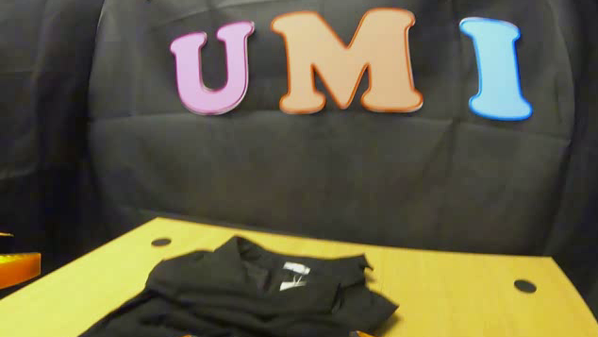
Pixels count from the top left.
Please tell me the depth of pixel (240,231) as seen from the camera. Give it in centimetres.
~83.2 centimetres.
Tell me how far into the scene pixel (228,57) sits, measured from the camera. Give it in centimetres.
~82.6 centimetres.
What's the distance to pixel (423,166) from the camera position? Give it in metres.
~0.746 metres.
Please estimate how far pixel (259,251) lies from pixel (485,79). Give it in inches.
~28.9 inches.
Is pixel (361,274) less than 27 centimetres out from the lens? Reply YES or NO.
NO.
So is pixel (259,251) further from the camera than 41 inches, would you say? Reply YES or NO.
NO.
